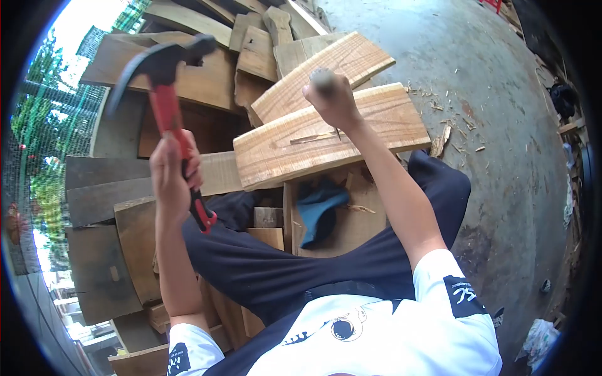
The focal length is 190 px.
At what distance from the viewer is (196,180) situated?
0.787ft

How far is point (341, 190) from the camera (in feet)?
1.880

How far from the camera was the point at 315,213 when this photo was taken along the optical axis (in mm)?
539

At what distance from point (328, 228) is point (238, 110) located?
25.30 inches

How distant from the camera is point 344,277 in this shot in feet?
1.307

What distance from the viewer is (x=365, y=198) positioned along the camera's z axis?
574 mm

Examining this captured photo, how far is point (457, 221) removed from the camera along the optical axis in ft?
1.142

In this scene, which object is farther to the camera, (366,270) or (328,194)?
(328,194)

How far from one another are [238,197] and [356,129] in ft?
1.543

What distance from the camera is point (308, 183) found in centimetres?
60.2

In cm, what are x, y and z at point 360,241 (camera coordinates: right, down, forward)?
(19.7, 15.8, 58.2)

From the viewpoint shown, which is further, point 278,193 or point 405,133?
point 278,193

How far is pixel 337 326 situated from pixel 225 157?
2.249ft

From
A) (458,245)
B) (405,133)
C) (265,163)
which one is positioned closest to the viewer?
(405,133)

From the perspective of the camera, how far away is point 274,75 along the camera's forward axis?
77.5 centimetres

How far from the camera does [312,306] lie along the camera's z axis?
30.8cm

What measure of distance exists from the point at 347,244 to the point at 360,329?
39.1 cm

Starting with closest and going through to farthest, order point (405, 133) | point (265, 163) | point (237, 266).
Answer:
point (237, 266) → point (405, 133) → point (265, 163)

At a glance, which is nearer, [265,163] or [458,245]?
[265,163]

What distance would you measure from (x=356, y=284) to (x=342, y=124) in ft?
1.079

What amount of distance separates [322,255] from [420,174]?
42.8 centimetres

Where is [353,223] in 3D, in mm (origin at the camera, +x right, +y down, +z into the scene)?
(169, 99, 580)

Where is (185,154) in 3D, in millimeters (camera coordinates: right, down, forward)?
(-139, -46, 204)
